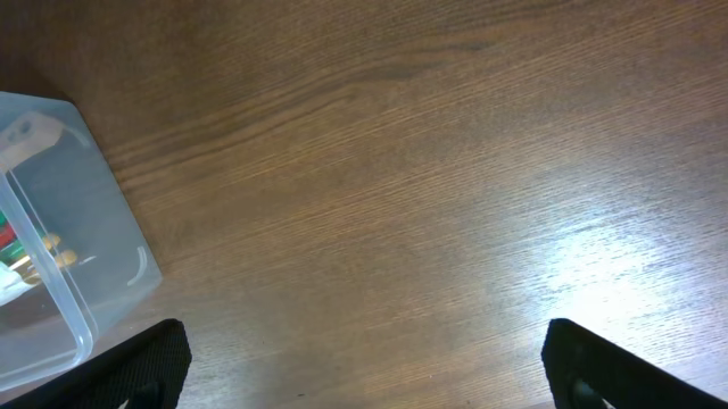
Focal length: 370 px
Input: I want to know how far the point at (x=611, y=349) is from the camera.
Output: 0.072 meters
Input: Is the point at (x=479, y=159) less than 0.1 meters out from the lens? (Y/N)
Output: N
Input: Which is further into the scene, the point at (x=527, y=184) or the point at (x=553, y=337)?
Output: The point at (x=527, y=184)
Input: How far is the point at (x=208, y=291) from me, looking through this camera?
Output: 0.319 meters
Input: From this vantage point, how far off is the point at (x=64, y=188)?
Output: 0.249 meters
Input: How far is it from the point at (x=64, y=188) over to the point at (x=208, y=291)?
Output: 0.132 meters
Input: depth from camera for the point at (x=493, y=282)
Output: 0.296 meters
